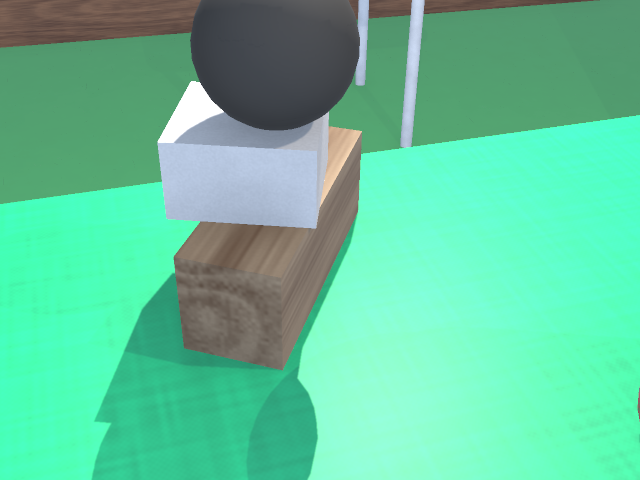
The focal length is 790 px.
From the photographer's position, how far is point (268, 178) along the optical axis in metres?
0.205

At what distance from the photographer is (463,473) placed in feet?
0.611

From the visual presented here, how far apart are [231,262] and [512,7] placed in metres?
2.824

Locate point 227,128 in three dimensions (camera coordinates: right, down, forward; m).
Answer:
(-0.025, -0.030, 0.209)

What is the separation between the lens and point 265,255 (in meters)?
0.203

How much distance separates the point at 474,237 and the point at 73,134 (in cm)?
184.8

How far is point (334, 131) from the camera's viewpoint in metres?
0.260

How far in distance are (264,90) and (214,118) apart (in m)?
0.033

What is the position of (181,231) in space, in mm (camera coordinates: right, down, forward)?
(-47, -3, 267)

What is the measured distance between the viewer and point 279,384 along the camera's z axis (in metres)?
0.209

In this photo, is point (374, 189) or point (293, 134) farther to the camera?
point (374, 189)

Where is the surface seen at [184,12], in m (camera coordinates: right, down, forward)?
(-0.433, -0.727, 2.515)

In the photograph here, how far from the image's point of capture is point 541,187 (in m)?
0.294

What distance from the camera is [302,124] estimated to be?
19.9 cm

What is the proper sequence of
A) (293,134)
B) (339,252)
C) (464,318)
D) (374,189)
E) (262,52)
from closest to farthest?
(262,52) → (293,134) → (464,318) → (339,252) → (374,189)

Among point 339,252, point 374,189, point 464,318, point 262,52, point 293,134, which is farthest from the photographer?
point 374,189

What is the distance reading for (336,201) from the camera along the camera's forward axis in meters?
0.241

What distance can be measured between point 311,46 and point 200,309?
75 mm

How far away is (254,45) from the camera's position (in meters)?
0.180

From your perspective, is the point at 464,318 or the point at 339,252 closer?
the point at 464,318

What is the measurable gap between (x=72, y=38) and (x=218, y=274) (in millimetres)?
2475

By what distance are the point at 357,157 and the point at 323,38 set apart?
0.081 metres
